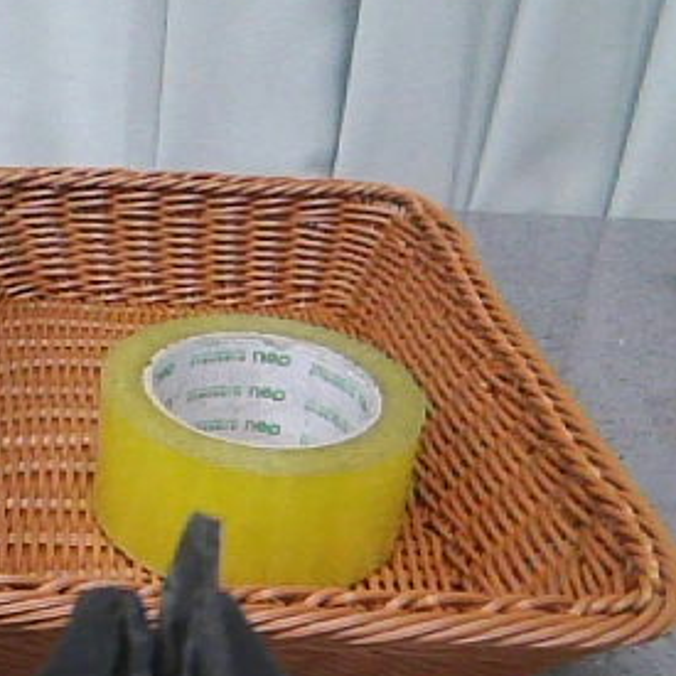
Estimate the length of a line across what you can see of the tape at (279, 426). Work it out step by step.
Real span ≈ 10.2 cm
Edges: (100, 439), (414, 461)
Span in pixels = √((414 − 100)² + (461 − 439)²) = 315 px
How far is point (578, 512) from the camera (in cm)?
37.2
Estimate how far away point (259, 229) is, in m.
0.590
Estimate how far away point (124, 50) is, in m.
0.725
